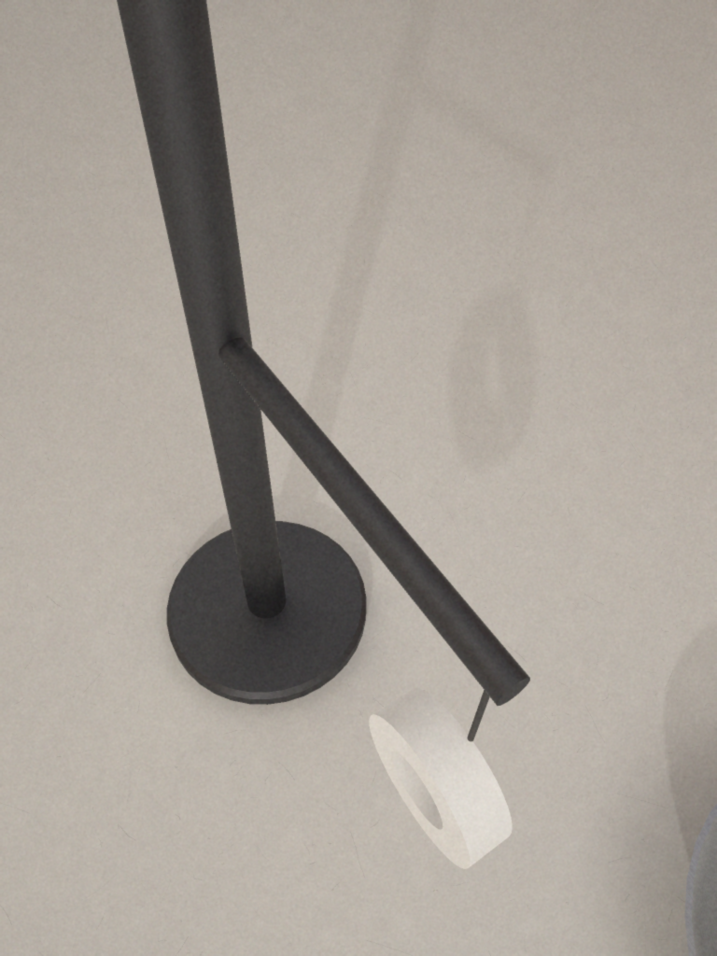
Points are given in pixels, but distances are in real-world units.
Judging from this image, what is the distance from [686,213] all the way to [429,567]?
2.184 feet

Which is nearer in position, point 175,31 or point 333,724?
point 175,31

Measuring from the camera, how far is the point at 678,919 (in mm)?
397

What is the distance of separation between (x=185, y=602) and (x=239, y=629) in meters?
0.04

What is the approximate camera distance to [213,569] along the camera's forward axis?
1.643ft

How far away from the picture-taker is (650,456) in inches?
22.77

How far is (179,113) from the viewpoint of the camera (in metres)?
0.23

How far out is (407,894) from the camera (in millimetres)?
402

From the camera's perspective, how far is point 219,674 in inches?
18.04

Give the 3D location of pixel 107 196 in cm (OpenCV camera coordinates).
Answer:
(-24.6, -27.7, 77.1)

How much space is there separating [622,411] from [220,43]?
0.71 meters

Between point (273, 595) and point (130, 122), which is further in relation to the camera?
point (130, 122)

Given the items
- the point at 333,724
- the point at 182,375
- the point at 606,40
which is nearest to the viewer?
the point at 333,724

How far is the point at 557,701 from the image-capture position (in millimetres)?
465

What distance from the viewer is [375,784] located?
17.13 inches

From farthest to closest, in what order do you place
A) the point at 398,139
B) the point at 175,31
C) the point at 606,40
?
the point at 606,40, the point at 398,139, the point at 175,31

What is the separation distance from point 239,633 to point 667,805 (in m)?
0.26

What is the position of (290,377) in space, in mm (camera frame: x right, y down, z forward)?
(-54, -80, 624)

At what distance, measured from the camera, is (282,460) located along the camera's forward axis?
573 mm

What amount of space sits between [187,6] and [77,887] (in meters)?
0.40

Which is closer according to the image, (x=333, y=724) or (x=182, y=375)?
(x=333, y=724)

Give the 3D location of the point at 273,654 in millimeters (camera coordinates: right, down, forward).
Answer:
(-51, 105, 466)

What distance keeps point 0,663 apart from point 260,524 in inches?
8.01
